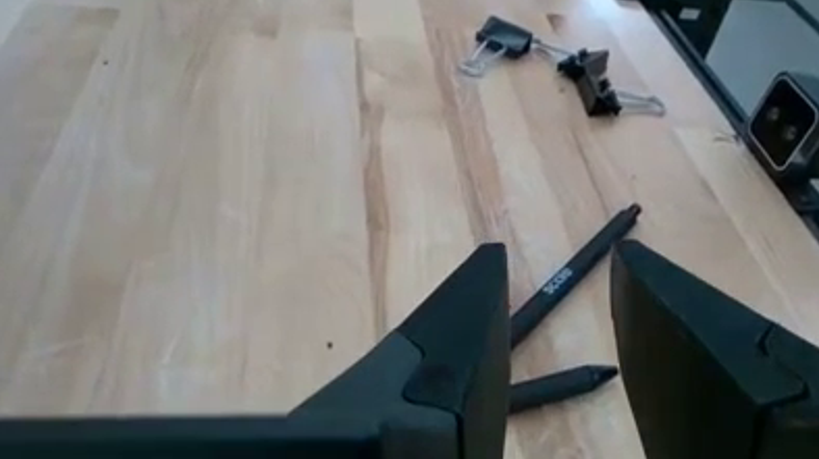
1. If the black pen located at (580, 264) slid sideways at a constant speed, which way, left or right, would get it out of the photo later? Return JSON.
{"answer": "left"}
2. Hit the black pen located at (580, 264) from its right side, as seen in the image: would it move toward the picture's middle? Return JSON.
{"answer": "yes"}
